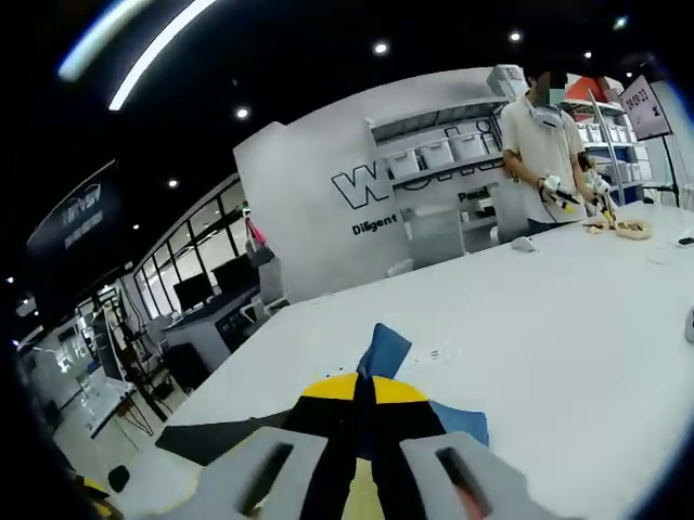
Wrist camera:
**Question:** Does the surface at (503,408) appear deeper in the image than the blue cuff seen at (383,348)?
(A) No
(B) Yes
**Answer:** B

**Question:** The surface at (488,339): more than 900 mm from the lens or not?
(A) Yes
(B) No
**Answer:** B

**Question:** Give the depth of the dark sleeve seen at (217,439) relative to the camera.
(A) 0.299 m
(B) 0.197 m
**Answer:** A

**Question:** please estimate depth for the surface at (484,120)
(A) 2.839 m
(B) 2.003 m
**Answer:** B

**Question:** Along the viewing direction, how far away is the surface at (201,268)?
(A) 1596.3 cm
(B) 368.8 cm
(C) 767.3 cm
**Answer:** B

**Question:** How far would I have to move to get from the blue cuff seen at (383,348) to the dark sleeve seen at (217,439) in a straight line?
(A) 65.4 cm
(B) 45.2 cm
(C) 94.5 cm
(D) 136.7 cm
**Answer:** B

